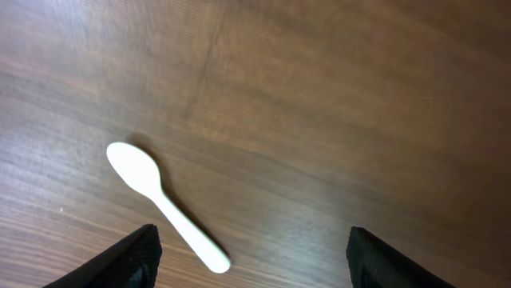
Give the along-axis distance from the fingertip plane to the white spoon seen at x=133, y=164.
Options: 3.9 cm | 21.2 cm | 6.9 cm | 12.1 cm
12.1 cm
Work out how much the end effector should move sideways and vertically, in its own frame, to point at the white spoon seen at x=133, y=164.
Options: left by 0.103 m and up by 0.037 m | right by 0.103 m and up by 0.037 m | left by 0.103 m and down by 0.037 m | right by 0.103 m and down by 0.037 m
left by 0.103 m and down by 0.037 m
